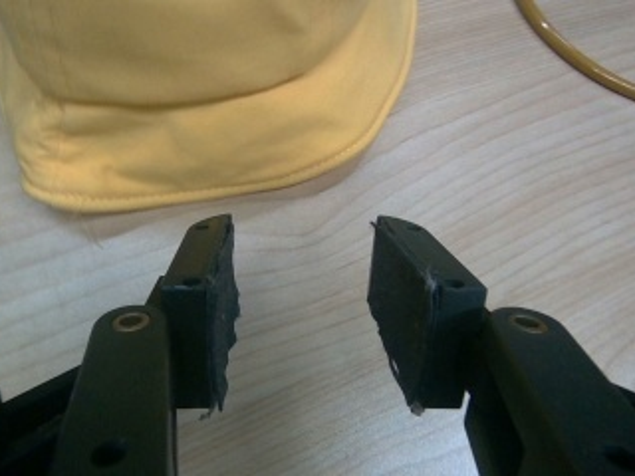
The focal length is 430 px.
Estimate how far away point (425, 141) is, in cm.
18.1
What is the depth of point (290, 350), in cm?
14.9
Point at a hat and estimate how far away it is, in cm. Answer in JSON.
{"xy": [181, 102], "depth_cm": 13.5}
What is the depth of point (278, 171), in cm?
16.1
